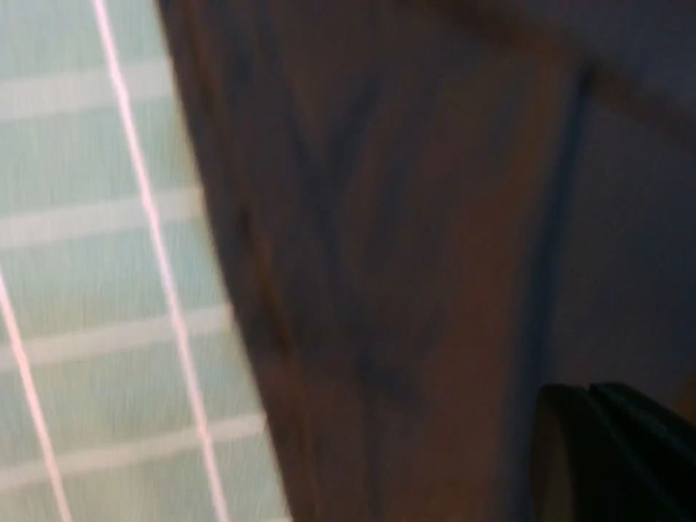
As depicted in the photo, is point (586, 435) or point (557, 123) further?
point (557, 123)

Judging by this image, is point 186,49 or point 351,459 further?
point 351,459

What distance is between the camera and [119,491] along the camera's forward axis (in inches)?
8.05

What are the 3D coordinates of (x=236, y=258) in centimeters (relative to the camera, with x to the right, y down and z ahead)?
(-3.4, -0.1, 19.8)

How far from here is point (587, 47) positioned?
201 mm

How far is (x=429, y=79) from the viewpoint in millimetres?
197

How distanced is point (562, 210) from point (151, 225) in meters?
0.127

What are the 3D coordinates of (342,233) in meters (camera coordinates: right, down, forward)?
(-0.002, -0.009, 0.202)

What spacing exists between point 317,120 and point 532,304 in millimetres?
91

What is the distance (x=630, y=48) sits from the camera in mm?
204

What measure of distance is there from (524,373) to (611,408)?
0.374 ft

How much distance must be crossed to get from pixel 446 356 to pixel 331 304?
0.136ft

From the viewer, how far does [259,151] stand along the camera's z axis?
0.194 m

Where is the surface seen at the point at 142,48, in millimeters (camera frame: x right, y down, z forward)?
(-58, -60, 186)

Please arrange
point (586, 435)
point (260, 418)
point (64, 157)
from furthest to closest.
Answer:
point (260, 418)
point (64, 157)
point (586, 435)

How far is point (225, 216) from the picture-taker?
0.196 m

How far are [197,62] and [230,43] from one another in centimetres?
1.1

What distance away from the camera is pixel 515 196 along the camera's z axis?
0.674 feet

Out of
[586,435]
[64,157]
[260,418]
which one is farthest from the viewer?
[260,418]

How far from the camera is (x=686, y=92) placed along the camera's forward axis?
210mm

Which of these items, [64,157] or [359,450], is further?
[359,450]

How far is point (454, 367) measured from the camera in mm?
213

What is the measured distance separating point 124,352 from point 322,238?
0.229ft
